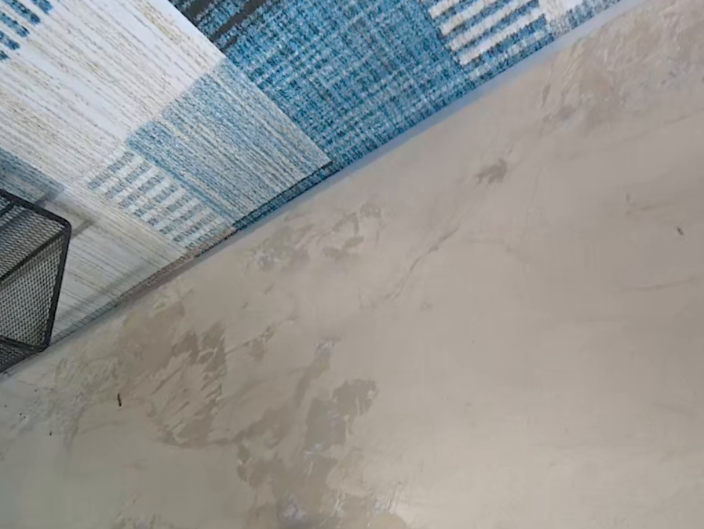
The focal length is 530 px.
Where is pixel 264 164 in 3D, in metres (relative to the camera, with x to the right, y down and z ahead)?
(-0.070, -0.080, 0.512)

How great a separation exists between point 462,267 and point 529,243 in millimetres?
46

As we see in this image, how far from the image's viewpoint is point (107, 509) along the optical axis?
1.575 feet

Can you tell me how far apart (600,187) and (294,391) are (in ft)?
0.788

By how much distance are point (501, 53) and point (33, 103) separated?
361 mm

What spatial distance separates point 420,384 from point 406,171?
0.162m

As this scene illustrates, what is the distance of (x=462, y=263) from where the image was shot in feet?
1.083

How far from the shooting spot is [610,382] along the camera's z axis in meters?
0.232

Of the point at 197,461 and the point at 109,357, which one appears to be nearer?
the point at 197,461

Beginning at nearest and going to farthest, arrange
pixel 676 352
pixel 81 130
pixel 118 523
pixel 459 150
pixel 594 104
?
pixel 676 352 → pixel 594 104 → pixel 459 150 → pixel 118 523 → pixel 81 130

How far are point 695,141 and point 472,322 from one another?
15.1cm

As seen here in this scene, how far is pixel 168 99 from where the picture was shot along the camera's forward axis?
0.472m

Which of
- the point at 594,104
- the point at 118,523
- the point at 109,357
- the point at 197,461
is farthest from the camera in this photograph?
the point at 109,357

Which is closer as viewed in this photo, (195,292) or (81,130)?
(81,130)

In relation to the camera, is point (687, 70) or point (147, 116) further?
point (147, 116)

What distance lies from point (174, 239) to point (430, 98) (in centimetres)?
30.0

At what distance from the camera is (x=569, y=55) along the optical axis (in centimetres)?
34.5

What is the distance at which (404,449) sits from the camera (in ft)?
0.979

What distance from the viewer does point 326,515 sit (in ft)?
1.038

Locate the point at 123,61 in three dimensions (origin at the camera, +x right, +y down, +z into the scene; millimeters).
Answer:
(-158, -134, 450)

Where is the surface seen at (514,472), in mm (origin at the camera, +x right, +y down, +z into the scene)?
(81, 97, 246)

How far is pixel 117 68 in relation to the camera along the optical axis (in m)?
0.456

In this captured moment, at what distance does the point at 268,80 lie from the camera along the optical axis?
1.471 ft
